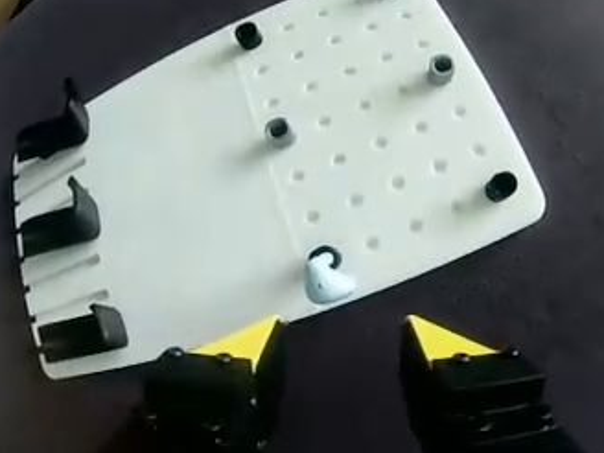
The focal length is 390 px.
Point to the board.
(185, 186)
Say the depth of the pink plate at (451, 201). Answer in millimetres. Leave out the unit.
Pink plate not visible.
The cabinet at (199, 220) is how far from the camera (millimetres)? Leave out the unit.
No cabinet visible.
